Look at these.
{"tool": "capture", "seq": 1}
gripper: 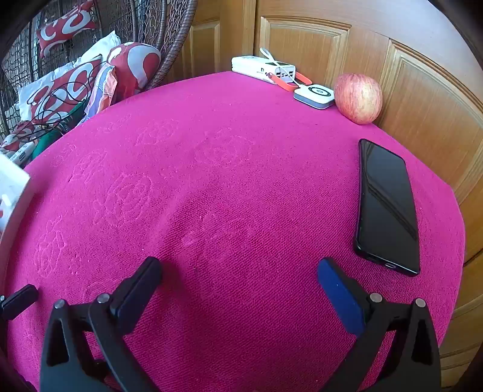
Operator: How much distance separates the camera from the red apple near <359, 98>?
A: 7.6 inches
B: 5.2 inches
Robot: A
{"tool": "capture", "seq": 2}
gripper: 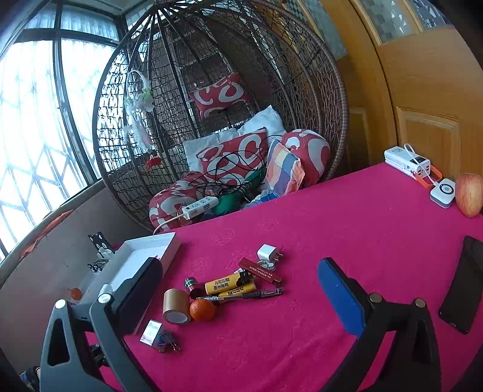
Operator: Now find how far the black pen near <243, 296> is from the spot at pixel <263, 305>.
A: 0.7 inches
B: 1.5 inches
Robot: B
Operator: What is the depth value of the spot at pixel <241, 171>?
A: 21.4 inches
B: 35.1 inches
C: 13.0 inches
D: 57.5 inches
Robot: B
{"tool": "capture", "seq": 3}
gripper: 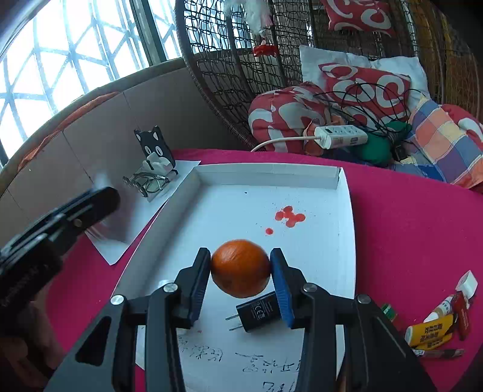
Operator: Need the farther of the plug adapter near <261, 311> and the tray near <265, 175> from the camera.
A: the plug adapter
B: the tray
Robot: B
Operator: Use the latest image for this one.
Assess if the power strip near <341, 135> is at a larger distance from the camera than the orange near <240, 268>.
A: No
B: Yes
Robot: B
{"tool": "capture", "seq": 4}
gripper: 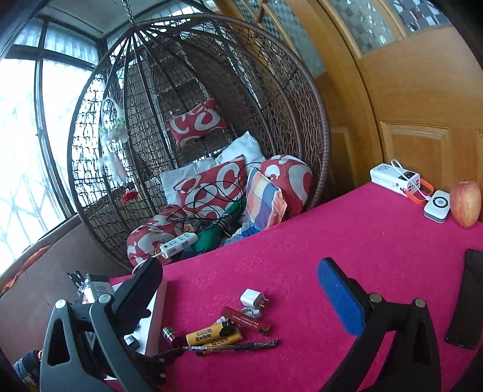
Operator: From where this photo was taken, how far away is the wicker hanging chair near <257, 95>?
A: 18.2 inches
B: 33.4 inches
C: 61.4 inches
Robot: B
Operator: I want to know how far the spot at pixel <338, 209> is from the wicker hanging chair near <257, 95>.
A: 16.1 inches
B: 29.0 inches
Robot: B
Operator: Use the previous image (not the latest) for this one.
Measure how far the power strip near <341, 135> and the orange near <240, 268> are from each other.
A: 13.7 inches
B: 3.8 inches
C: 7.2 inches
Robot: A
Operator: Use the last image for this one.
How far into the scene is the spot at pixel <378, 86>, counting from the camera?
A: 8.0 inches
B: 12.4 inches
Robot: B
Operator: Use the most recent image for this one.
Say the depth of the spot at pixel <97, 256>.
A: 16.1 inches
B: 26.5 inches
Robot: B
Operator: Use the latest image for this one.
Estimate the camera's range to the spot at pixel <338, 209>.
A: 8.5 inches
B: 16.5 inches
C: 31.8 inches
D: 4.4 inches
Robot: B
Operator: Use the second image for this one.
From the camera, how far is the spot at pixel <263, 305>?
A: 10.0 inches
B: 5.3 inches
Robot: A
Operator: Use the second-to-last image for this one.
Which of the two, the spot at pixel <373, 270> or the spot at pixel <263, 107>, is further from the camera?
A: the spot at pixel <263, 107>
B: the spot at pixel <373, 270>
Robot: A
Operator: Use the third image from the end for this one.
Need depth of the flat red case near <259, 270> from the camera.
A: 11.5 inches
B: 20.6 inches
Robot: A
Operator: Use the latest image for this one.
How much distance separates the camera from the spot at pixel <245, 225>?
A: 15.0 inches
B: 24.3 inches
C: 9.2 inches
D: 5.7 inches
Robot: B
